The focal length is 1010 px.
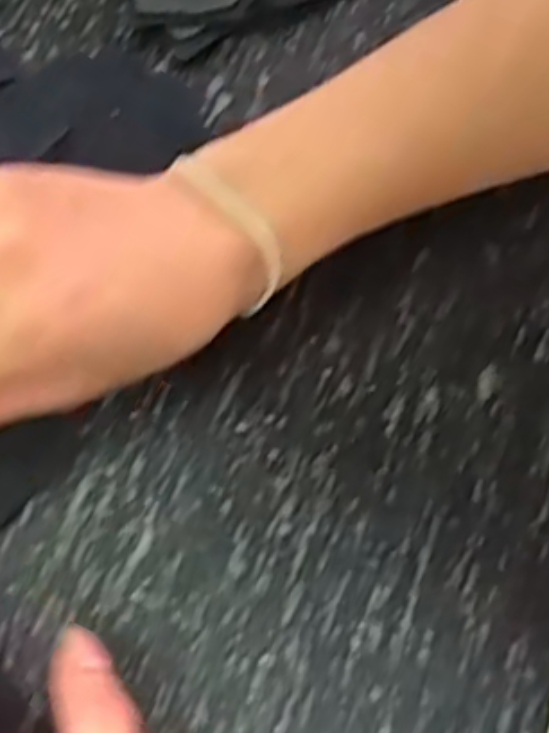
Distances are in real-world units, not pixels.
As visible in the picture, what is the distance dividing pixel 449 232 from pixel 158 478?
13.9cm

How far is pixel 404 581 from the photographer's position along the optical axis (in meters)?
0.343

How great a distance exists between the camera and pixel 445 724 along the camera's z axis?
331 mm

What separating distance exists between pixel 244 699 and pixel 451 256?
0.167 metres

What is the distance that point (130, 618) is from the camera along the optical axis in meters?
0.336

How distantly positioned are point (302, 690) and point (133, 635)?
56 mm

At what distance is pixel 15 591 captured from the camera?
13.25 inches

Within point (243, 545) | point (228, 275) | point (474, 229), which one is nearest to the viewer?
point (228, 275)

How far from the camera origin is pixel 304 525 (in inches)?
13.61

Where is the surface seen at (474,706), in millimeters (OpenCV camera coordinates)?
(62, 105, 333)

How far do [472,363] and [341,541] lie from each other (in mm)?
79

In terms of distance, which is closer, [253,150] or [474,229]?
[253,150]

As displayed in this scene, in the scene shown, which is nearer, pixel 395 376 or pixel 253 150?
pixel 253 150

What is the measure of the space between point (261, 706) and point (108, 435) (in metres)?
0.099

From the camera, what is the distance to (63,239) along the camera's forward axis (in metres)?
0.279

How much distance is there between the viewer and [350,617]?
1.111 ft

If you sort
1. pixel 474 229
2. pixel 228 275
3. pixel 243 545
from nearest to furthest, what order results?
pixel 228 275 < pixel 243 545 < pixel 474 229

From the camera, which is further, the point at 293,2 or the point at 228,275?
the point at 293,2

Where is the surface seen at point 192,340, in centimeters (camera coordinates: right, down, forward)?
(-2.5, -0.8, 31.1)

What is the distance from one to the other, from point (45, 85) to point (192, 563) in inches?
7.26

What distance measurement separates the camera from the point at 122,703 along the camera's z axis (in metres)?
0.282

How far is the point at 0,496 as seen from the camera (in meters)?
0.334

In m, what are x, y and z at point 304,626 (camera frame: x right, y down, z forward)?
(0.009, 0.082, 0.337)
